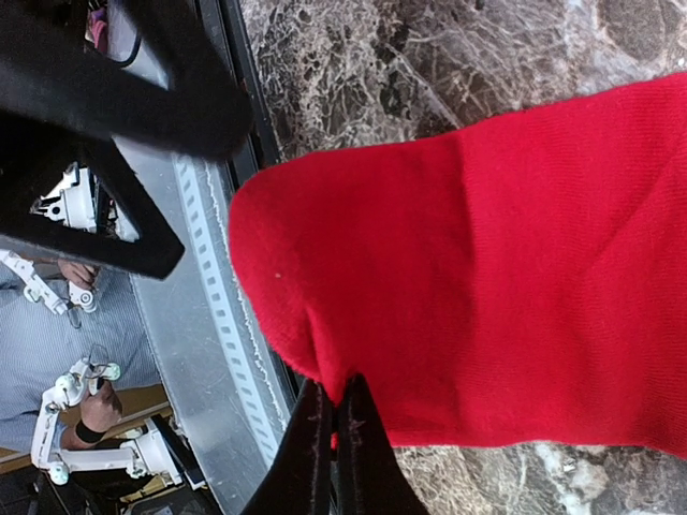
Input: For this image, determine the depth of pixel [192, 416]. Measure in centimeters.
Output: 42.1
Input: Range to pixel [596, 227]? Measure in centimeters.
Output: 6.0
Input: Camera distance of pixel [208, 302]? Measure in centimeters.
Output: 24.3
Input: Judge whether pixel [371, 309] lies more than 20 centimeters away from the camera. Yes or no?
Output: no
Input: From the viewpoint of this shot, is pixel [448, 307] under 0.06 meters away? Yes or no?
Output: no
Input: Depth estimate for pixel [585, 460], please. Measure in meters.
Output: 0.071
